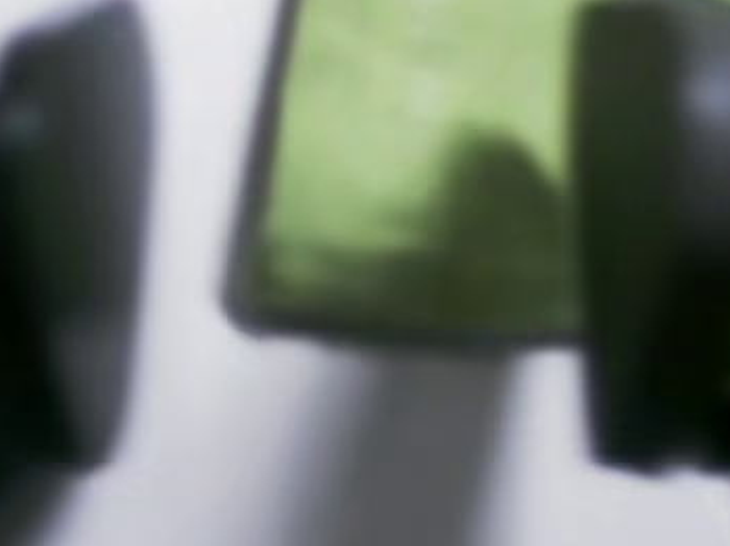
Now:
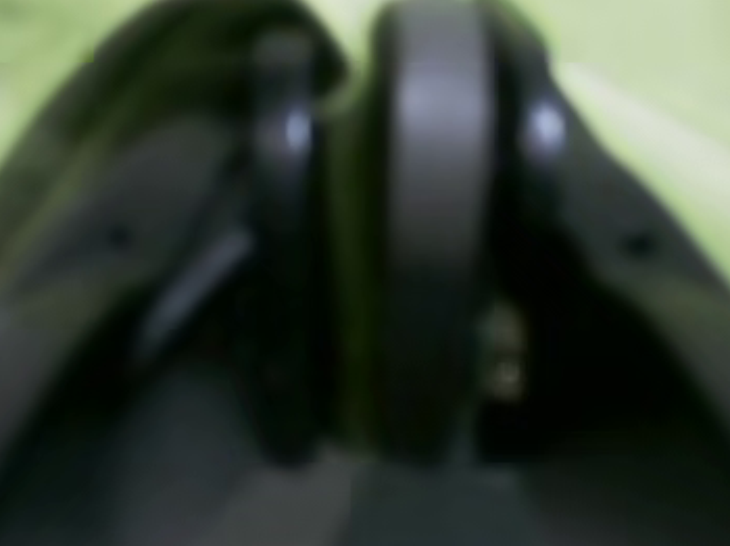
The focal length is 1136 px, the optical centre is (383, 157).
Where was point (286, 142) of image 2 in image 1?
moved
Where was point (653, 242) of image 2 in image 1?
on the gripper
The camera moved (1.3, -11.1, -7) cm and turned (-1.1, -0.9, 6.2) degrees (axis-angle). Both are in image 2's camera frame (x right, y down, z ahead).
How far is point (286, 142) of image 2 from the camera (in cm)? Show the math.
Match in image 1: it moved, so can't triangulate
Depth by eye ≈ 9.8 cm
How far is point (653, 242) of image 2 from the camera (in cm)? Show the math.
Match in image 1: it moves with the camera, so can't triangulate
Depth by eye ≈ 9.0 cm
